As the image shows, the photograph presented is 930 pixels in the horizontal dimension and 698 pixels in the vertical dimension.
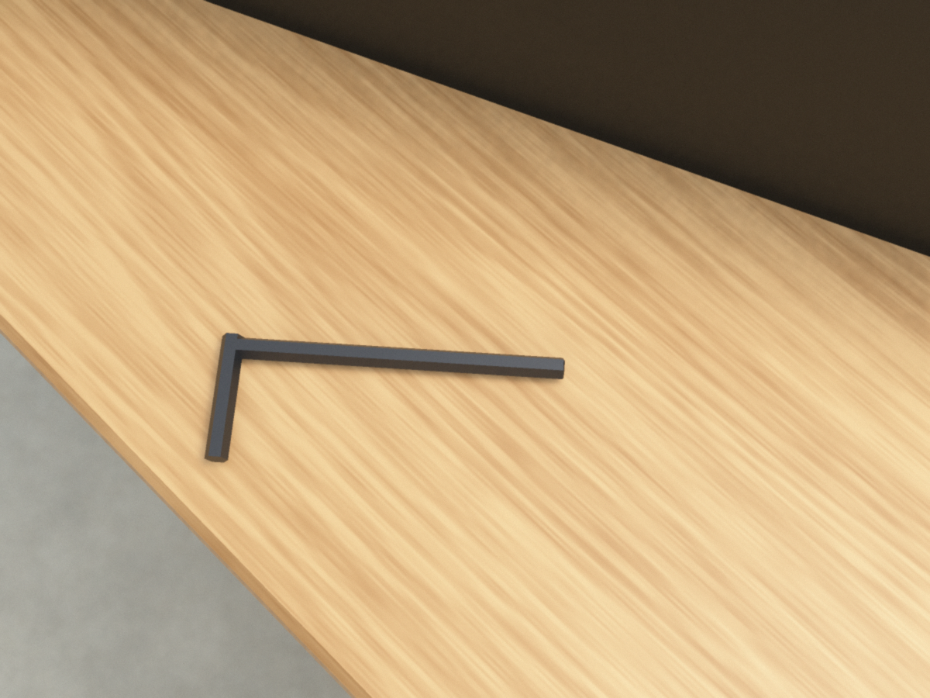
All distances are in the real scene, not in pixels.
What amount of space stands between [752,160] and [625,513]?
77 millimetres

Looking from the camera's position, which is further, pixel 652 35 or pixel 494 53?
pixel 494 53

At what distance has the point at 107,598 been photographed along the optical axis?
89.0 centimetres

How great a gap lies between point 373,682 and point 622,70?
0.125 m

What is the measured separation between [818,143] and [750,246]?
0.092ft

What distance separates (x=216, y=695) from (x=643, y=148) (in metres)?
0.709

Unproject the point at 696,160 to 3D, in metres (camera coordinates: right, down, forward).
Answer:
(0.049, -0.039, 0.253)

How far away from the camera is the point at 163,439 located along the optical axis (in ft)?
0.767

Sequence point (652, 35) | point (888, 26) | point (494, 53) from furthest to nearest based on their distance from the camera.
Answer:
point (494, 53), point (652, 35), point (888, 26)

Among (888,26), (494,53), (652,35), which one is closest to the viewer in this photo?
(888,26)

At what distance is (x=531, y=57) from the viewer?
243mm

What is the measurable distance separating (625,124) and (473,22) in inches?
1.50

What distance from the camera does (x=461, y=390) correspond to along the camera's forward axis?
0.238m

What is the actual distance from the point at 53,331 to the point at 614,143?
0.403 ft

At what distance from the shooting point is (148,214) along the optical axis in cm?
25.2

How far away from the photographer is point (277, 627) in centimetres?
88.4

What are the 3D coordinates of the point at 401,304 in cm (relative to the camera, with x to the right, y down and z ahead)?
(-1.3, -0.9, 24.5)

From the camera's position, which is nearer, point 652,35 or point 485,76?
point 652,35

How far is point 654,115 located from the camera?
0.803 ft

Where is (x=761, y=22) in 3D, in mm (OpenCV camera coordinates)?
(51, -56, 209)

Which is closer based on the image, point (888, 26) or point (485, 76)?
point (888, 26)

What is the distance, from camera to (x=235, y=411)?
23.6 centimetres

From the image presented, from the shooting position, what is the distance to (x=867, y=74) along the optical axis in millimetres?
210
